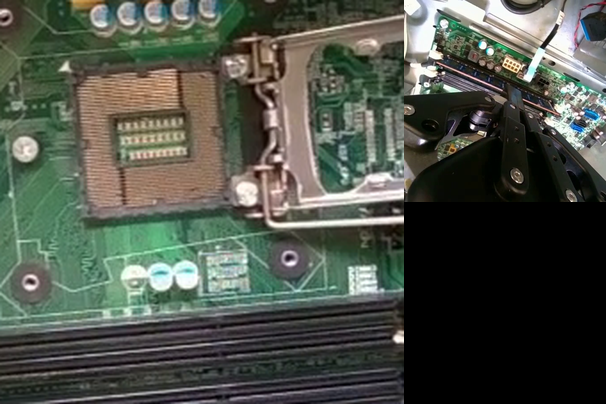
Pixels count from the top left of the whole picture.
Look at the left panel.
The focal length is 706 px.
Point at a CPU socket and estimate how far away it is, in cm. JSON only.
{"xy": [148, 138], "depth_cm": 20.0}
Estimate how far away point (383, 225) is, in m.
0.199
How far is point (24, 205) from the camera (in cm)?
20.2
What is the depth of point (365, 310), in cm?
20.1
